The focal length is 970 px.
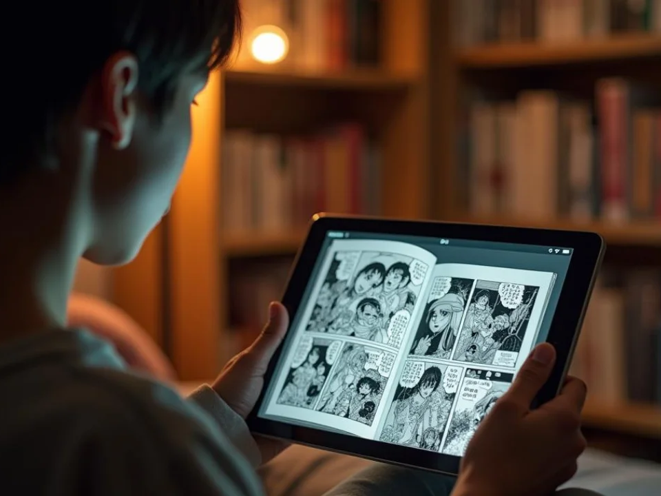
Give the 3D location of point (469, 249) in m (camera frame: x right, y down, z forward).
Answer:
(0.12, 0.00, 0.84)

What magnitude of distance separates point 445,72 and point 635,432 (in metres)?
0.98

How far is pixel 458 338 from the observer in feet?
2.65

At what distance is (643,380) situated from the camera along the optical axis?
2.16m

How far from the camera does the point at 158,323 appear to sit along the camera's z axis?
87.5 inches

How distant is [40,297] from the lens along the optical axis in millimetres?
604

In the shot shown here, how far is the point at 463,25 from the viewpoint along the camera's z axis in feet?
7.80

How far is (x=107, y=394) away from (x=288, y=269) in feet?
5.91

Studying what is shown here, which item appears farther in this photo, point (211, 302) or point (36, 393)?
point (211, 302)

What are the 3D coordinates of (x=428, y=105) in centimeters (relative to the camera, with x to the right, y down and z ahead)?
(24, -35, 240)

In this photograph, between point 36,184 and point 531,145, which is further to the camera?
point 531,145

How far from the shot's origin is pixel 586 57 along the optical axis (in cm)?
219

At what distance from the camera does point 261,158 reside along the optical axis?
219 cm

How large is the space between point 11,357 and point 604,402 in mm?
1849

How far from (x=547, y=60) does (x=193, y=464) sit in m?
1.90

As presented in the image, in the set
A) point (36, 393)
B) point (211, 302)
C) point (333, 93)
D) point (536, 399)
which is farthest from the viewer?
point (333, 93)

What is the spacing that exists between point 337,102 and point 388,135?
226 mm

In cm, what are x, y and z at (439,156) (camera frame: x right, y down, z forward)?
(27, -23, 244)

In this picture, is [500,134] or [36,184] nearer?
[36,184]

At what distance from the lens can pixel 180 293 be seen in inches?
85.0

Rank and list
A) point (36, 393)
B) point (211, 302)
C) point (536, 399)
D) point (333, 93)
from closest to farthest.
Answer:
point (36, 393), point (536, 399), point (211, 302), point (333, 93)

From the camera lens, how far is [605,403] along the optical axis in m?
2.19

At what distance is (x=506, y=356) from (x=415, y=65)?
5.59ft
